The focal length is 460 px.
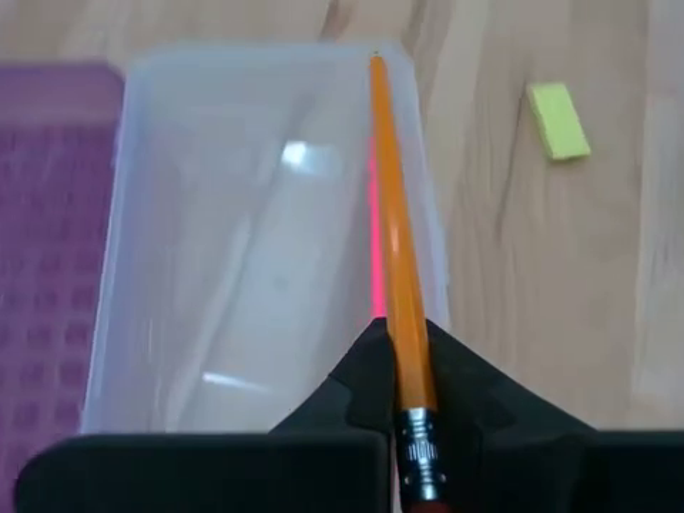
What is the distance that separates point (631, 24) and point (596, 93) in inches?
2.42

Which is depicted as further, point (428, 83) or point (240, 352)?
point (428, 83)

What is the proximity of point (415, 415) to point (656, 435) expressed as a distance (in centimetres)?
4.5

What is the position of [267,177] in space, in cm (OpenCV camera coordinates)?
(-3.7, -3.9, 23.2)

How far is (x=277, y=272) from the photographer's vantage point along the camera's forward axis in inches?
8.46

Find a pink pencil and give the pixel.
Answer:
(378, 268)

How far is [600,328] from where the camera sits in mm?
209

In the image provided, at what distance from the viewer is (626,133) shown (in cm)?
24.6

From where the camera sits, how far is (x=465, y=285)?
0.216 metres

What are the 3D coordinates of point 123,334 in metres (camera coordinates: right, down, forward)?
(-0.096, 0.034, 0.206)

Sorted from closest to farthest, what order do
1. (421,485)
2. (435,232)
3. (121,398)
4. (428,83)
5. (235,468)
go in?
1. (235,468)
2. (421,485)
3. (121,398)
4. (435,232)
5. (428,83)

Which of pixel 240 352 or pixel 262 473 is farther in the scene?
pixel 240 352

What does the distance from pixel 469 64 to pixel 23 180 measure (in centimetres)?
24.1

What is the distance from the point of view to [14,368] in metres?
0.200

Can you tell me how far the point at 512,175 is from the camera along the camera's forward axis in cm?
23.6

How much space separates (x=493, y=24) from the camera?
10.66 inches

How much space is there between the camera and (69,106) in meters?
0.246

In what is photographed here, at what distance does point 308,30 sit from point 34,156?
0.159 m

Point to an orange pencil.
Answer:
(389, 214)
